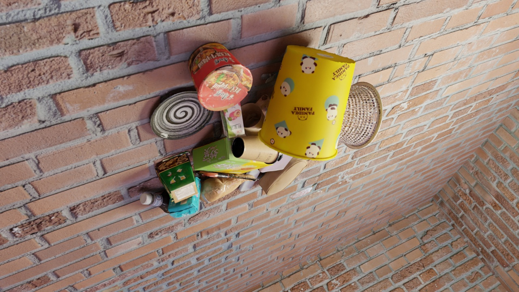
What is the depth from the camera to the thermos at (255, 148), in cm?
108.0
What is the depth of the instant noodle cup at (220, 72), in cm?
88.6
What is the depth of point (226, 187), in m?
1.275
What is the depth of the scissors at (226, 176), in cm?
121.0
